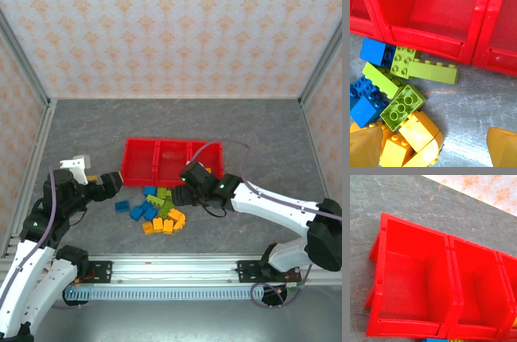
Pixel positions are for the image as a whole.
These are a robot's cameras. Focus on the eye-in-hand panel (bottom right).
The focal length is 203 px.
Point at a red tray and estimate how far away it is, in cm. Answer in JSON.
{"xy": [410, 328], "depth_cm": 28.7}
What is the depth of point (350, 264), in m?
0.330
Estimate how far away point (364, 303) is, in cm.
31.3
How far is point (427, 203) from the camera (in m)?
0.512
